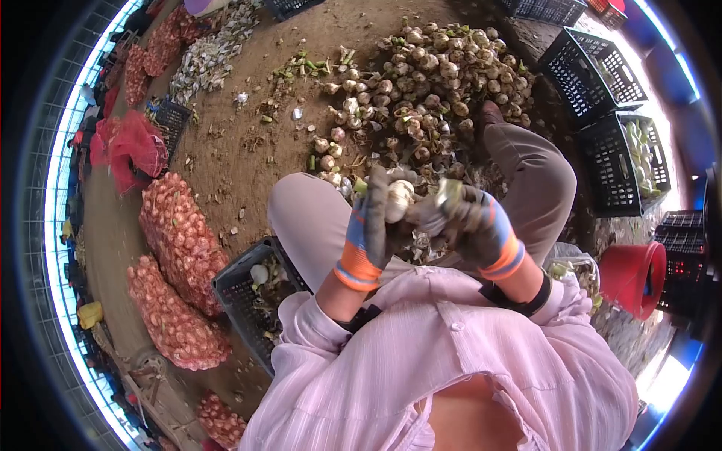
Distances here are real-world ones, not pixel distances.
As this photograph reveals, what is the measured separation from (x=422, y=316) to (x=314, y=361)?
0.463ft

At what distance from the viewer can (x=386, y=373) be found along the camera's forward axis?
18.2cm

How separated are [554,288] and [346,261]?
28.6cm

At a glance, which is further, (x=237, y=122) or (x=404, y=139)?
(x=237, y=122)

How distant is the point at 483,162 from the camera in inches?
26.18

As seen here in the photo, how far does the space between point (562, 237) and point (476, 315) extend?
69.8 centimetres

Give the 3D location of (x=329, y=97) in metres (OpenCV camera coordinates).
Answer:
(-0.156, -0.476, 0.768)

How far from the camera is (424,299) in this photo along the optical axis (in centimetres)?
29.2

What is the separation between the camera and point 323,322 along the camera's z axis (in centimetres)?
27.2

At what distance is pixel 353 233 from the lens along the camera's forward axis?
0.830 ft

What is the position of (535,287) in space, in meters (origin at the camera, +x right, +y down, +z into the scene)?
(0.212, 0.082, 0.233)

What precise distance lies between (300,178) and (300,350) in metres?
0.297

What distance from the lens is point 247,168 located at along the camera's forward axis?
0.802m

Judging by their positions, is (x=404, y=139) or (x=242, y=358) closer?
(x=404, y=139)

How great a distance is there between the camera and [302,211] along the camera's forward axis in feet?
1.311

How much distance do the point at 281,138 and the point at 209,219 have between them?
1.627 feet

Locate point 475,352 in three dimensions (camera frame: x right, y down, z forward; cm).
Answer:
(8.6, 10.7, 15.5)

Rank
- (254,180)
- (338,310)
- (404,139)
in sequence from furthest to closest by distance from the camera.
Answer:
(254,180), (404,139), (338,310)

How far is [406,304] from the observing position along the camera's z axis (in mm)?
286

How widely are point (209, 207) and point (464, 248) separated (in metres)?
1.020

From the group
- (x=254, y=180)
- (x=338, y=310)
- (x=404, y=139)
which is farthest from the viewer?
(x=254, y=180)

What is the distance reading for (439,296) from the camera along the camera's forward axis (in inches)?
11.51
